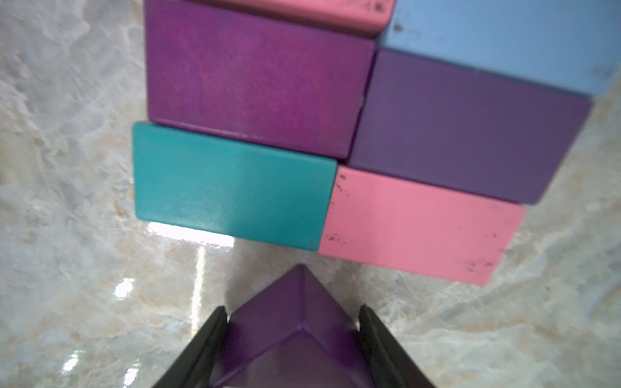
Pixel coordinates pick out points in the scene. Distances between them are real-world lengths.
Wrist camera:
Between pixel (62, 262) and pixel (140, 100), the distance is 8 centimeters.
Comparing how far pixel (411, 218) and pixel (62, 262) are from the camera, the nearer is pixel (411, 218).
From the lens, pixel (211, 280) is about 10 centimeters away.
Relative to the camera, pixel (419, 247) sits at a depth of 7 centimeters.
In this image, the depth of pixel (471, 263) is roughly 7 centimeters.
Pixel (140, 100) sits 7 centimeters from the camera.
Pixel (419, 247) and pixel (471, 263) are 2 centimeters apart.
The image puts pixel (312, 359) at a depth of 7 centimeters.
